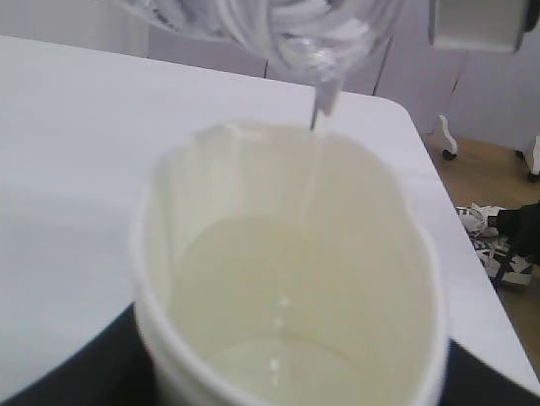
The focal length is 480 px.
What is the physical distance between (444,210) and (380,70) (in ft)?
5.23

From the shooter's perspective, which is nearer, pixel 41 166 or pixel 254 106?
pixel 41 166

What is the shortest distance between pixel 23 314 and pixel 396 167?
292 mm

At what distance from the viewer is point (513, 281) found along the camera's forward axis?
139.1 cm

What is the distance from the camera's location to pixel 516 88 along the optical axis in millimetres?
1961

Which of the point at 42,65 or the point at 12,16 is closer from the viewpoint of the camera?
the point at 42,65

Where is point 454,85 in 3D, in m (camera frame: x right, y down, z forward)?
(0.728, -0.464, 1.920)

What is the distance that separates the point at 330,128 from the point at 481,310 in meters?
0.22

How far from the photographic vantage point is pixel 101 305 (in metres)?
0.23

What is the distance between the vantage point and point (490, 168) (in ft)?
6.75

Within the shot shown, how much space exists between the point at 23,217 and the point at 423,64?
5.899ft

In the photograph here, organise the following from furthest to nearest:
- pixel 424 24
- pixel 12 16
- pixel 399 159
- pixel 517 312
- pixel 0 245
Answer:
pixel 424 24, pixel 517 312, pixel 12 16, pixel 399 159, pixel 0 245

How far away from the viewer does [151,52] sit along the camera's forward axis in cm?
162.7

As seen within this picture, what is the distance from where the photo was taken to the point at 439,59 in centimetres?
183.1

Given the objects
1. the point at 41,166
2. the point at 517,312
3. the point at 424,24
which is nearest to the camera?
the point at 41,166

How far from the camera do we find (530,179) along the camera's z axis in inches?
80.11

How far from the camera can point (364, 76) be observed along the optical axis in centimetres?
185.5

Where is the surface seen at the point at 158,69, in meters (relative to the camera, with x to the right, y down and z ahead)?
(-0.114, -0.137, 0.494)

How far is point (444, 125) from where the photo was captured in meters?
2.00

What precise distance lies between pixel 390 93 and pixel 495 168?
1.907 ft

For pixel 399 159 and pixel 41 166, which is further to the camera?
pixel 399 159

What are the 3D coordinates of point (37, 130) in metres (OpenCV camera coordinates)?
(-0.173, -0.054, 0.358)

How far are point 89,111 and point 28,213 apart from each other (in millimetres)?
140
